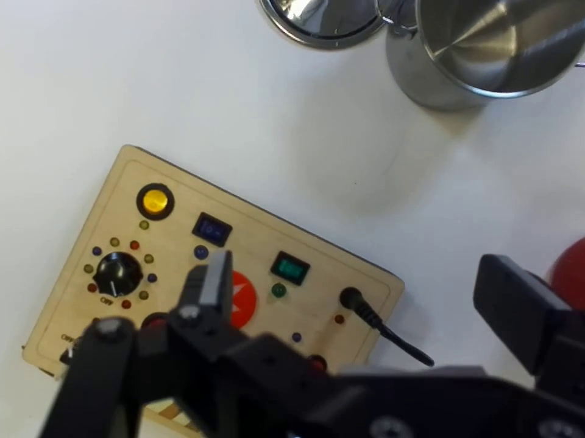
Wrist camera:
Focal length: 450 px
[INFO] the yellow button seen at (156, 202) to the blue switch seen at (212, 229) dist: 4 cm.
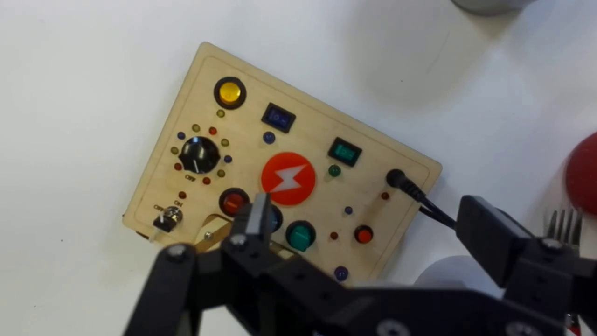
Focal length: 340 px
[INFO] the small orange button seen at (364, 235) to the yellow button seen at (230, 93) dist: 14 cm.
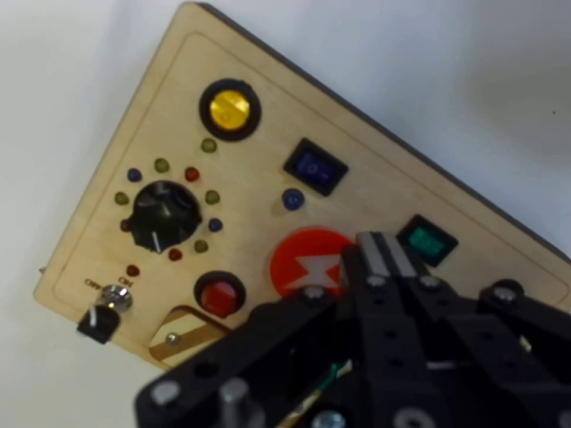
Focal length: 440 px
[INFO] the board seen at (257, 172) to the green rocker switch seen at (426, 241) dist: 7 cm.
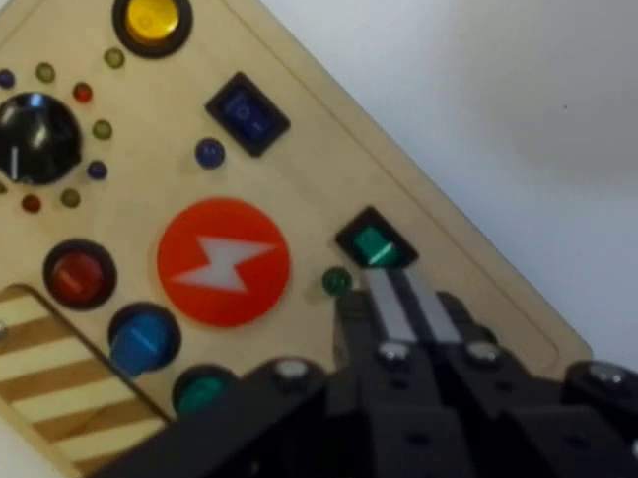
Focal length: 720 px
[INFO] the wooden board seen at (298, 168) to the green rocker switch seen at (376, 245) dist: 3 cm.
